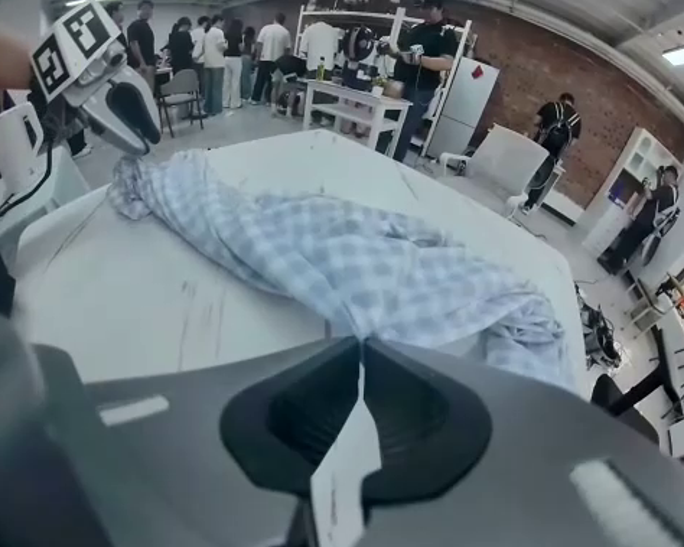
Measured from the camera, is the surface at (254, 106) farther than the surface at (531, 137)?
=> yes
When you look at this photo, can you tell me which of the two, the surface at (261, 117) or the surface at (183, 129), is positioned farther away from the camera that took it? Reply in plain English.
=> Measured from the camera, the farther of the surface at (261, 117) and the surface at (183, 129) is the surface at (261, 117).
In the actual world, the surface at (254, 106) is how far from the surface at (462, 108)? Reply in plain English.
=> The segment joining the surface at (254, 106) and the surface at (462, 108) has a length of 3.64 m.
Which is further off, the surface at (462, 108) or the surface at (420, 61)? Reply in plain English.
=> Of the surface at (462, 108) and the surface at (420, 61), the more remote from the camera is the surface at (462, 108).
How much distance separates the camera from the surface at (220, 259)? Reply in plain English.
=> The camera's distance to the surface at (220, 259) comes out to 0.21 m.
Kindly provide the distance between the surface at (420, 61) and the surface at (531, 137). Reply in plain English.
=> The Euclidean distance from the surface at (420, 61) to the surface at (531, 137) measures 2.43 m.
